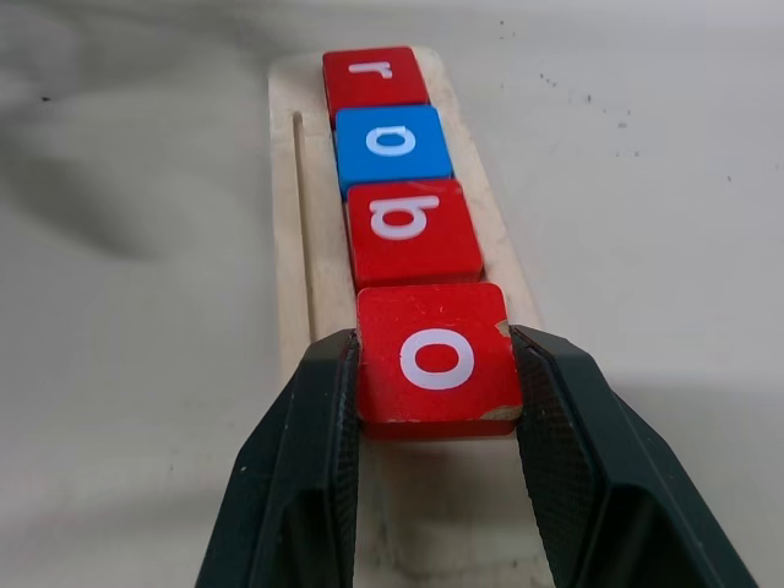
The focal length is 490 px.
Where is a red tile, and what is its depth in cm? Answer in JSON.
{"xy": [436, 366], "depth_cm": 9.1}
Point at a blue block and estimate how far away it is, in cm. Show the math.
Location: (393, 143)
Edge pixels: (337, 155), (442, 133)
Apparent size = sqrt((442 - 337)^2 + (155 - 133)^2) = 107 px
True size: about 3.0 cm
Depth = focal length * true size / apparent size = 490 * 3.0 / 107 = 13.7 cm
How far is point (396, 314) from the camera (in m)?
0.10
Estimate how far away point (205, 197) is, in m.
0.14
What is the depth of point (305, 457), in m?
0.06
